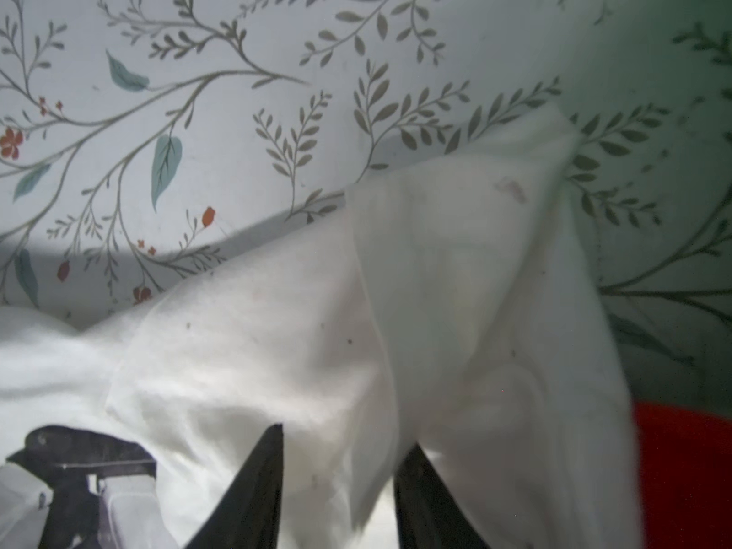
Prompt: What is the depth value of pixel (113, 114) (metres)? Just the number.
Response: 0.135

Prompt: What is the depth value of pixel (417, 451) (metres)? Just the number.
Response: 0.082

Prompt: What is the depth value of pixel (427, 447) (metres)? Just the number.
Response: 0.125

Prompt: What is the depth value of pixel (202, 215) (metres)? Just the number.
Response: 0.133

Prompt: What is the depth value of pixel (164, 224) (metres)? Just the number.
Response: 0.135

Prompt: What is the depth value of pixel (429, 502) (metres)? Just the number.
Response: 0.067

